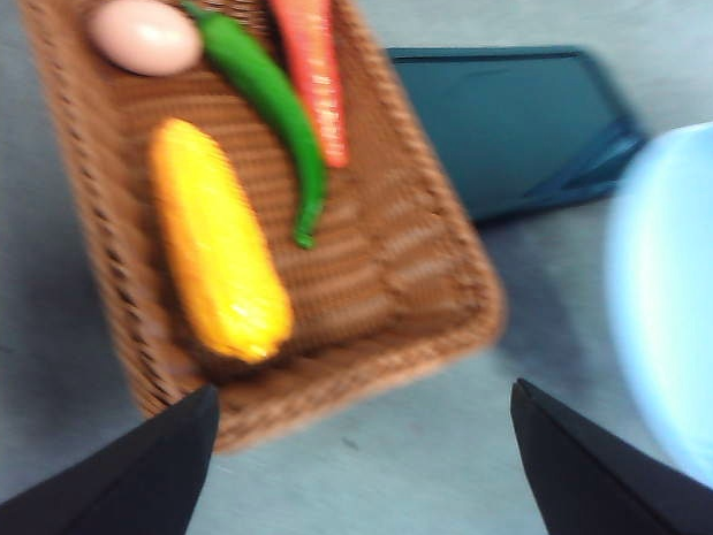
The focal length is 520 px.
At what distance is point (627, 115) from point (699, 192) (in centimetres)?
27.7

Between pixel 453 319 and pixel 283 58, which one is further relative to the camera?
pixel 283 58

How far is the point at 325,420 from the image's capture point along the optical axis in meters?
0.302

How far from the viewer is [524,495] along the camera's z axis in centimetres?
32.3

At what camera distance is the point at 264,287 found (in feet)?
0.870

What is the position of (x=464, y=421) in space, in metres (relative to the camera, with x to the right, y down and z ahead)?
(0.068, 0.098, 0.329)

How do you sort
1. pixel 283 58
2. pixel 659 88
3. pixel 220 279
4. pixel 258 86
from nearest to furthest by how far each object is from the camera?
pixel 220 279
pixel 258 86
pixel 283 58
pixel 659 88

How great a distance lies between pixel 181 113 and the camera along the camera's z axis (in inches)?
13.30

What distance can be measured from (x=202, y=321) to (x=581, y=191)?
0.340 metres

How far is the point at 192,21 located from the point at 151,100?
56mm

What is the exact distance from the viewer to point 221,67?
1.125ft

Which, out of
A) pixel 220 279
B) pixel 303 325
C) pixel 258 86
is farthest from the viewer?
pixel 258 86

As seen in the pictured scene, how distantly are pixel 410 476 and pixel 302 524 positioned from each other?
68 millimetres

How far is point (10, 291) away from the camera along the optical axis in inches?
10.84

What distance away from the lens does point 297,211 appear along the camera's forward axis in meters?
0.329

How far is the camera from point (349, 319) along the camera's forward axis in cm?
32.0

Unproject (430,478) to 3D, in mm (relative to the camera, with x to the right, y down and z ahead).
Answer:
(43, 124, 308)

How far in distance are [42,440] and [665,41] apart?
712 millimetres

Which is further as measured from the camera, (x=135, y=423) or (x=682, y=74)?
(x=682, y=74)

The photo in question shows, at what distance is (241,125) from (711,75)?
1.896 ft

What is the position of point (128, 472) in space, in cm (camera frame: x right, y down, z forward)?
(-3.7, 3.3, 8.5)

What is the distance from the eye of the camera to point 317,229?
1.106 ft
